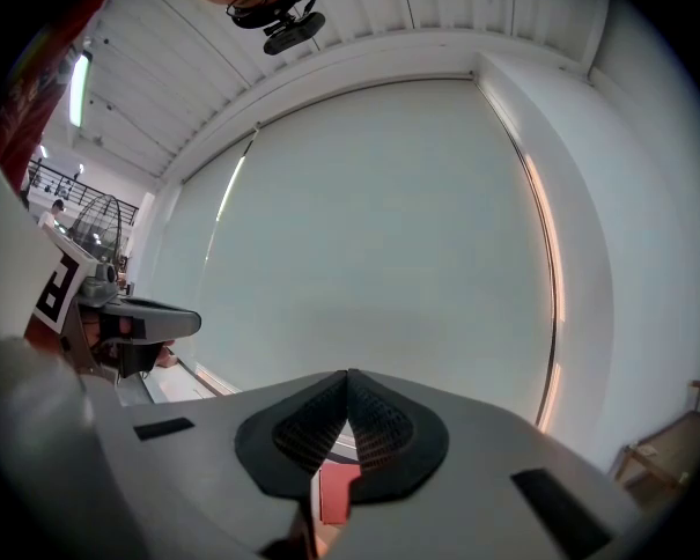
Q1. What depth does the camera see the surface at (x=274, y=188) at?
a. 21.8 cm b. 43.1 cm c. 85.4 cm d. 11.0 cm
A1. c

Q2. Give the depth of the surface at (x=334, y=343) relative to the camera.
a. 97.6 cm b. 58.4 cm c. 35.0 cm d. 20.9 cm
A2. b

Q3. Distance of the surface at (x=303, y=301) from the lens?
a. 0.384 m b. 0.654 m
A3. b

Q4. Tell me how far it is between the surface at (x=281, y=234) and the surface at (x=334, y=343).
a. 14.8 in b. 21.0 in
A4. b

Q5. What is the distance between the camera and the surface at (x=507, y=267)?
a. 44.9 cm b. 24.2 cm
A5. a

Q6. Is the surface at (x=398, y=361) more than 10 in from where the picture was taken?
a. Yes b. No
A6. a

